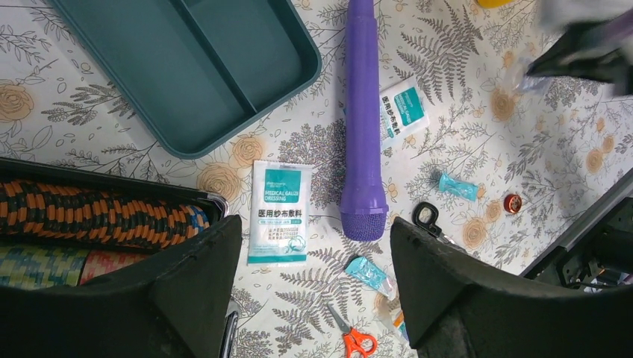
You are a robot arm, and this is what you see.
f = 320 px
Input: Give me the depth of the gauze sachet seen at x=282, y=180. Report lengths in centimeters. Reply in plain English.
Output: The range from the camera to the gauze sachet seen at x=282, y=180 is 31.2 cm.
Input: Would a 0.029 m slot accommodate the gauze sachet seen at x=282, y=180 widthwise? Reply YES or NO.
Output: NO
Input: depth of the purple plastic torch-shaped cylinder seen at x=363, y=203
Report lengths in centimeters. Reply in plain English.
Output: The purple plastic torch-shaped cylinder seen at x=363, y=203 is at a depth of 30.3 cm.
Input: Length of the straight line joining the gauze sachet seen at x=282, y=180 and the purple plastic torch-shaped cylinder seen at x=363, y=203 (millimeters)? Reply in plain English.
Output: From the gauze sachet seen at x=282, y=180 to the purple plastic torch-shaped cylinder seen at x=363, y=203 it is 81 mm.
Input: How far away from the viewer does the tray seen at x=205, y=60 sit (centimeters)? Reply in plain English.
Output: Measured from the camera, the tray seen at x=205, y=60 is 27.8 cm away.
